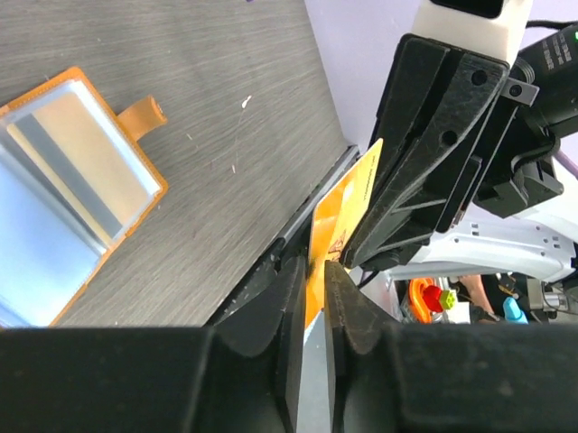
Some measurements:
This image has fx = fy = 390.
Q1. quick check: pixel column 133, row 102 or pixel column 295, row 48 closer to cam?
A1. Weighing pixel column 133, row 102 against pixel column 295, row 48 for camera distance, the nearer is pixel column 133, row 102.

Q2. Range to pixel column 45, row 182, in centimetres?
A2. From the viewpoint of this photo, pixel column 45, row 182 is 23.6 centimetres away.

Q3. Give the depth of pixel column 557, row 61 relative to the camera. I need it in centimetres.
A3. The image puts pixel column 557, row 61 at a depth of 23.2 centimetres.

